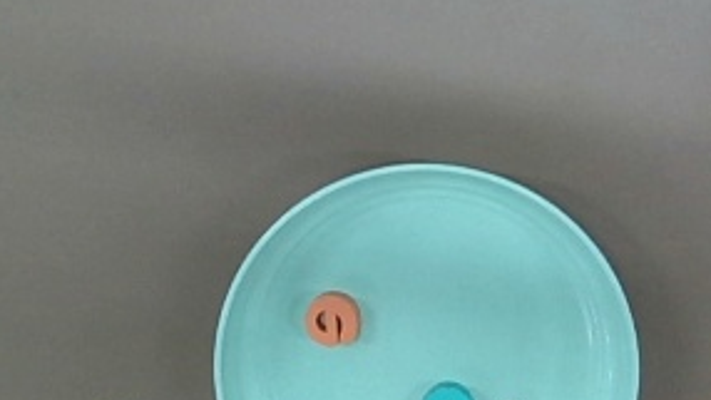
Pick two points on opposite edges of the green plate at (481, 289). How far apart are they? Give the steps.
Actual size ≈ 19.7 cm
Edge pixels: (215, 368), (637, 368)
Size in pixels = 637 - 215 = 422 px
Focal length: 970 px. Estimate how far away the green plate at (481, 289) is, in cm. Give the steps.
Depth = focal length × actual size / size in pixels = 970 × 19.7 / 422 = 45.3 cm
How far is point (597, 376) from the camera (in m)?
0.461
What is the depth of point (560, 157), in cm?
46.6
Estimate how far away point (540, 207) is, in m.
0.445
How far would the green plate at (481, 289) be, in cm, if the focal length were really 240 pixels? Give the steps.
Depth = focal length × actual size / size in pixels = 240 × 19.7 / 422 = 11.2 cm
